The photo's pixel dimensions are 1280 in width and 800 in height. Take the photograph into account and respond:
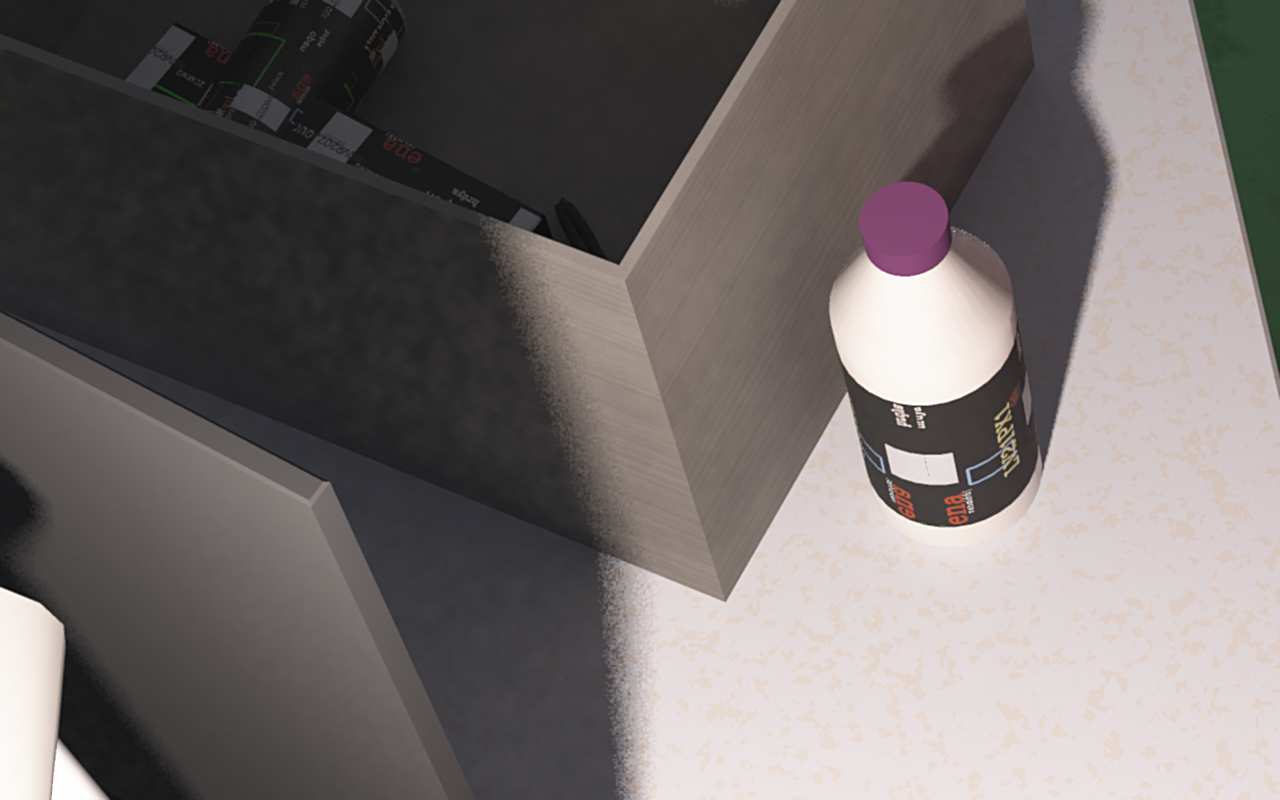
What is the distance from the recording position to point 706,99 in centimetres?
166.5

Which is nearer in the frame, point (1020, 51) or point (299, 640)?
point (299, 640)

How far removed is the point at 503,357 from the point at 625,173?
0.21 m

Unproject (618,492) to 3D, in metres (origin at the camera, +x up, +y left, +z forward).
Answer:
(-0.033, 0.008, 1.514)

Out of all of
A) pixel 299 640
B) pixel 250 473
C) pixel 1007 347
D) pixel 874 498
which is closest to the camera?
pixel 250 473

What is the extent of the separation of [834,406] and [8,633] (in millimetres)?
568

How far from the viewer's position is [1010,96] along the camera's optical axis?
5.372ft

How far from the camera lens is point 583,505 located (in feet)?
5.05

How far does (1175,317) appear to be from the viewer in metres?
1.58

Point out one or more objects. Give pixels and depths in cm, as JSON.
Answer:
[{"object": "bottle", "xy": [935, 373], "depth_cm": 144.4}]

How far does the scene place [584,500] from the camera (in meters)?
1.54

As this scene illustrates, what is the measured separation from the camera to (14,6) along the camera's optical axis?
1.69 metres

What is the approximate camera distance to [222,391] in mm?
1627

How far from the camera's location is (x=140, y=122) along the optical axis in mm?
1452

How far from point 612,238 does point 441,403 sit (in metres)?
0.14

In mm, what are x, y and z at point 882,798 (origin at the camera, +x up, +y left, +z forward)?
(-142, -86, 1498)

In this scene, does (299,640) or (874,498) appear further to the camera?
(874,498)

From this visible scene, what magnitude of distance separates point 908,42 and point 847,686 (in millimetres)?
234
